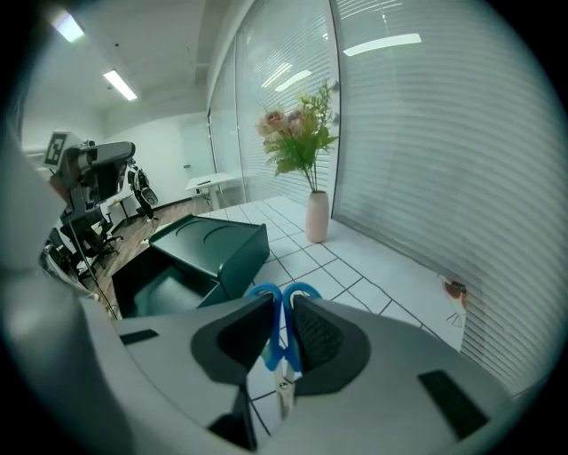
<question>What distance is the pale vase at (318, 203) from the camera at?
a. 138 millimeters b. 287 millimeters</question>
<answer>b</answer>
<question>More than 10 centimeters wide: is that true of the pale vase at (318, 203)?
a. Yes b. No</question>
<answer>b</answer>
